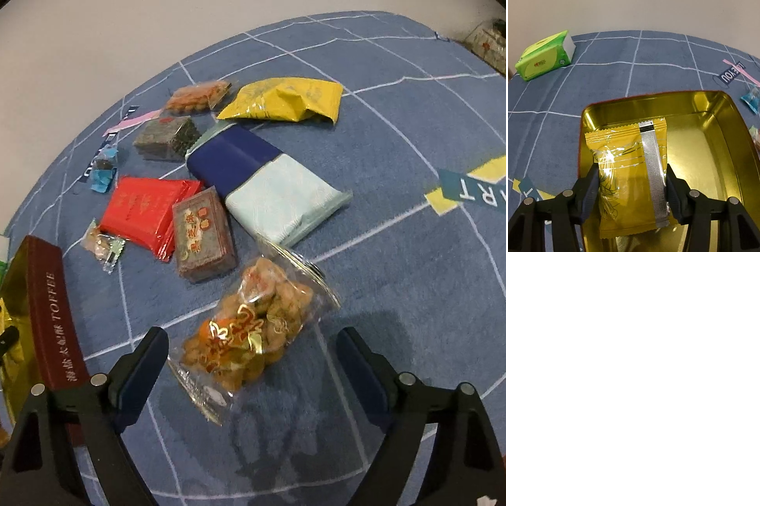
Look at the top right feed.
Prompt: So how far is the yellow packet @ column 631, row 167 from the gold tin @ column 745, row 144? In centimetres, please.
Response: About 12.9cm

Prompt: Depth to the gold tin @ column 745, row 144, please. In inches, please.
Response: About 4.7in

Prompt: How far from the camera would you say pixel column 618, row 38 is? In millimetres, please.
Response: About 310mm

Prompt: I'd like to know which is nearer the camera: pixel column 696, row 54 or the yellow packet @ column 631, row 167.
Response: The yellow packet @ column 631, row 167

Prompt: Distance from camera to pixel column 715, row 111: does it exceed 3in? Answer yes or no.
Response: Yes

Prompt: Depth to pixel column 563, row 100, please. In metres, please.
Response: About 0.211m

